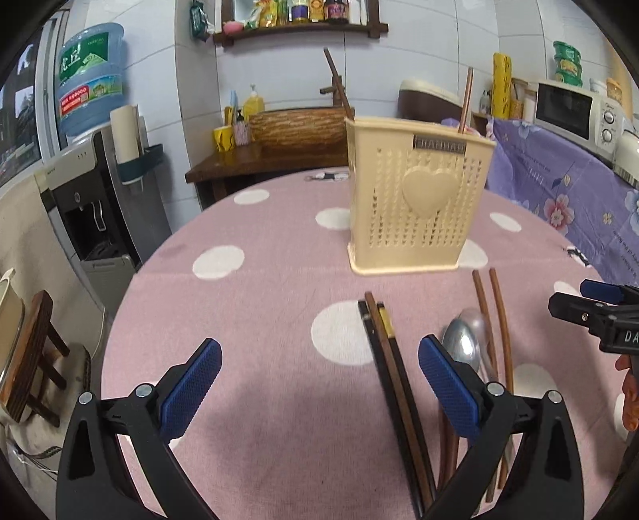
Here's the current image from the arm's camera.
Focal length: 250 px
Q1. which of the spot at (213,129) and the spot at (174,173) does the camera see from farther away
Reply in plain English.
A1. Between the spot at (213,129) and the spot at (174,173), the object deeper in the scene is the spot at (213,129).

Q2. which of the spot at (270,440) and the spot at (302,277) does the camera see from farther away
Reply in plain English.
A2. Between the spot at (270,440) and the spot at (302,277), the object deeper in the scene is the spot at (302,277).

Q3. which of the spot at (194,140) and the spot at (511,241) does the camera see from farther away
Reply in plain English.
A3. Between the spot at (194,140) and the spot at (511,241), the object deeper in the scene is the spot at (194,140).

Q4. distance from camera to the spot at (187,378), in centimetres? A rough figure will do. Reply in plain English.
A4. The spot at (187,378) sits 7 cm from the camera.

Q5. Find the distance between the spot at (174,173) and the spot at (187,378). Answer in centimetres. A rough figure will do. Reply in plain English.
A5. The Euclidean distance from the spot at (174,173) to the spot at (187,378) measures 90 cm.

